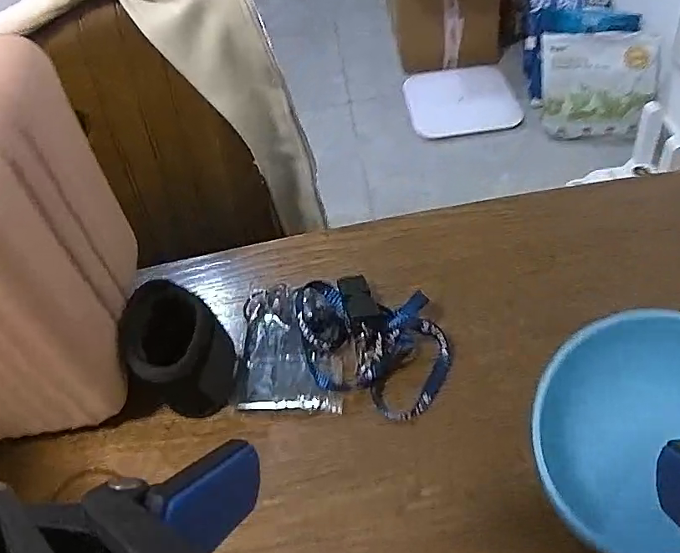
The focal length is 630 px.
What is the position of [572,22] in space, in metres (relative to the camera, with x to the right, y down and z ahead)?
(0.593, -0.687, 1.486)

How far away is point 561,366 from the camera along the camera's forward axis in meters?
0.315

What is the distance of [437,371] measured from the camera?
39.9 centimetres

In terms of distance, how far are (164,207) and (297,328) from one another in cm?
24.6

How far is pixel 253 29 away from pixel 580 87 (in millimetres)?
1203

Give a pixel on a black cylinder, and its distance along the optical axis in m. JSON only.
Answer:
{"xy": [175, 345], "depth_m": 0.397}

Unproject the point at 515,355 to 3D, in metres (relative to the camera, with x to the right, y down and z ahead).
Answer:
(0.115, 0.052, 0.399)

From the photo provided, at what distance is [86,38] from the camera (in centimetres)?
48.8

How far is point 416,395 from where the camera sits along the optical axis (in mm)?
393

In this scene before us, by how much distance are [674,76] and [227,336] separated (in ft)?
4.604

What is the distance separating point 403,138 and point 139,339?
4.577ft

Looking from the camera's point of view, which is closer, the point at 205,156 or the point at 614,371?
the point at 614,371

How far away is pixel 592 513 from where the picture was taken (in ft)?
1.024

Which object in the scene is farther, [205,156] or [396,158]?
[396,158]

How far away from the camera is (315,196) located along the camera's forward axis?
64.5cm

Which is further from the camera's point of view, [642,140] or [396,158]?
[396,158]

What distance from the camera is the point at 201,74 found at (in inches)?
19.67

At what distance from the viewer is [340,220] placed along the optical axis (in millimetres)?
1519
